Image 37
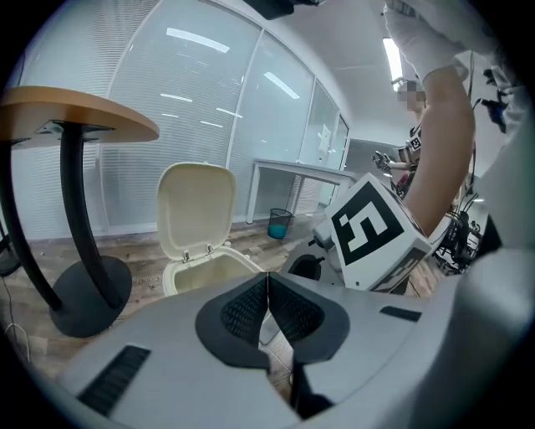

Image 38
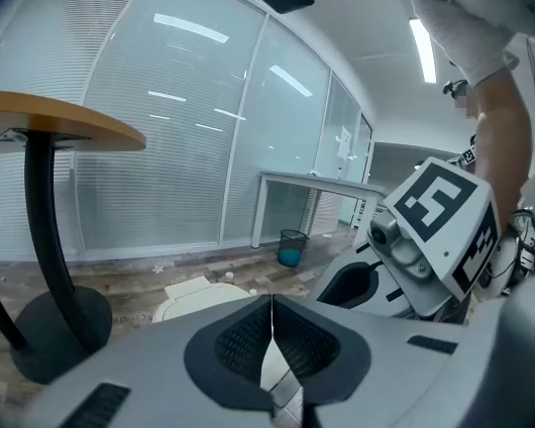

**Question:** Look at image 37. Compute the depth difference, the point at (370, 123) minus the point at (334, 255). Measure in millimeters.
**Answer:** 2252 millimetres.

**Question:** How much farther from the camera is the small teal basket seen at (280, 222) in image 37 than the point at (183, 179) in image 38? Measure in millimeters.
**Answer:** 275 millimetres.

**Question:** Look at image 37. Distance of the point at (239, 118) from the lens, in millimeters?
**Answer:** 1027 millimetres.

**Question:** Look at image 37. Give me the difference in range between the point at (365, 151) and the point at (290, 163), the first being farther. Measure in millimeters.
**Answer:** 2032 millimetres.

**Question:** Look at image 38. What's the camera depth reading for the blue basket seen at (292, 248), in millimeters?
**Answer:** 1244 millimetres.

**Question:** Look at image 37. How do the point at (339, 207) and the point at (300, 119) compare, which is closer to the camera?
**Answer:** The point at (339, 207).

